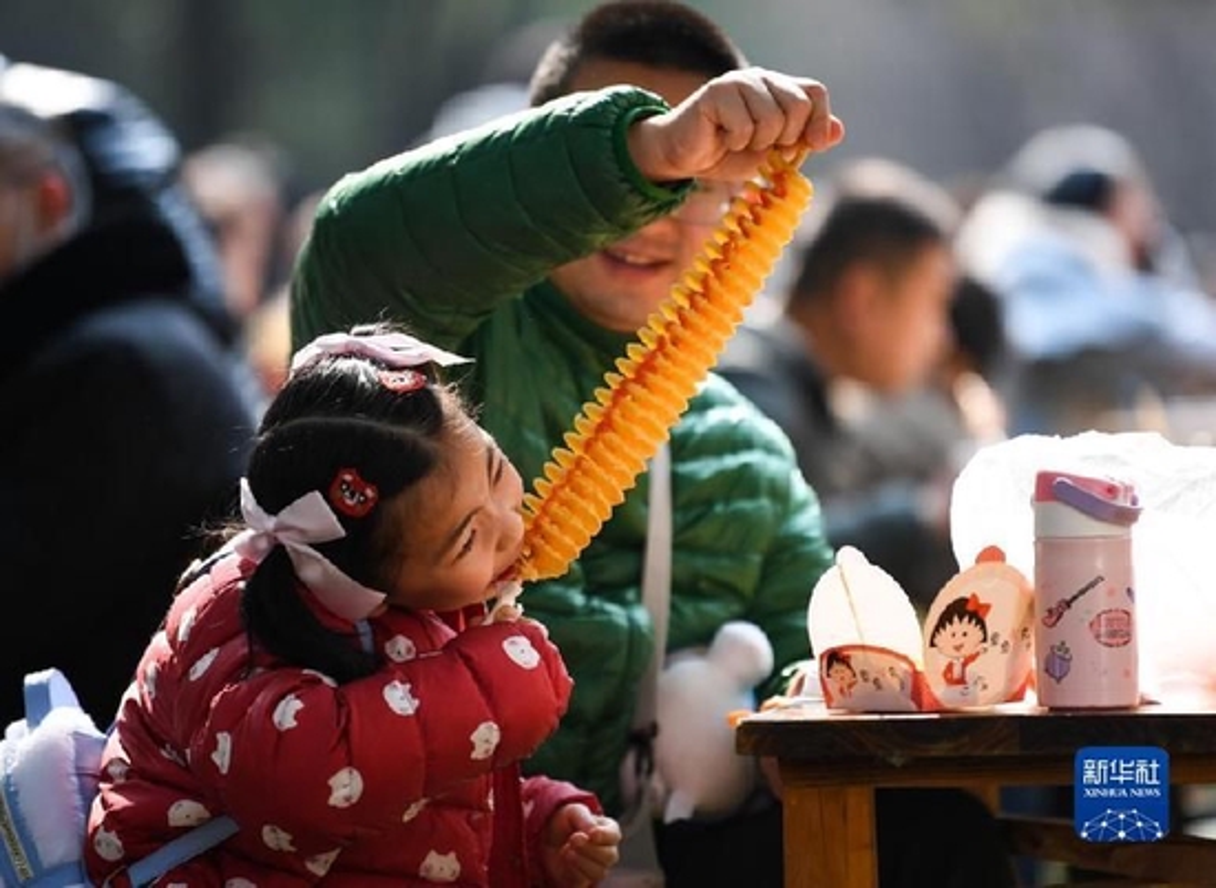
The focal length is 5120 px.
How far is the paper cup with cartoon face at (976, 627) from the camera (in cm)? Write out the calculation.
Endpoints: (986, 547), (986, 706)
Real size ≈ 16.3 cm
Apparent size = 706 - 547 = 159 px
Depth = focal length * real size / apparent size = 5120 * 16.3 / 159 = 524.9 cm
